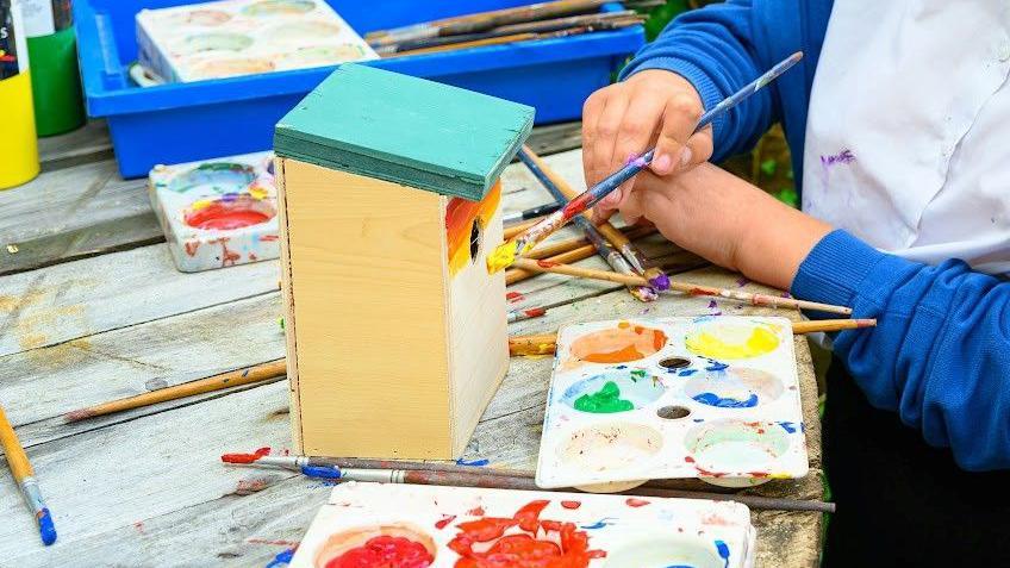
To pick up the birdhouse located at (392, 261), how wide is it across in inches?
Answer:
4.2 inches
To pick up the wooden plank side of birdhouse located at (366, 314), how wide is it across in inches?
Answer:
3.0 inches
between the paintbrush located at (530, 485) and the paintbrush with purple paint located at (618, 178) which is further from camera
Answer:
The paintbrush with purple paint
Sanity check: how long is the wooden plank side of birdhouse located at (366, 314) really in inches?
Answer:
5.4 inches
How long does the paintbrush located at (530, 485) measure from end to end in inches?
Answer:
10.0 inches
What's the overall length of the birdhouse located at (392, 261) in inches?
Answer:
7.3 inches
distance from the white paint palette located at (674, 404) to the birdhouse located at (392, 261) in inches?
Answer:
6.2 inches
